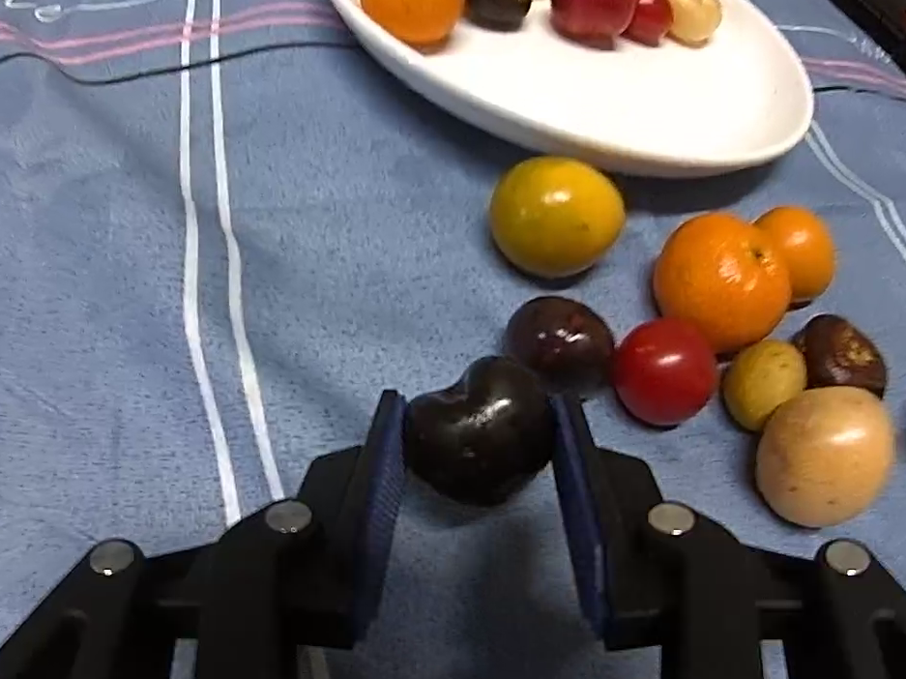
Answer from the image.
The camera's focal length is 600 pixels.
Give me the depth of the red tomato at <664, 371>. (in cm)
15.1

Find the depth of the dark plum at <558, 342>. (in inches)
6.0

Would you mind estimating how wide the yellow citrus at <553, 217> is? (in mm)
39

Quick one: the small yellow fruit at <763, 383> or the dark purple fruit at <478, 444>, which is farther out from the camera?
small yellow fruit

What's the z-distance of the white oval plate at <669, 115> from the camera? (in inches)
10.3

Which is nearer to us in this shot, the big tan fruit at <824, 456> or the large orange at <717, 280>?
big tan fruit

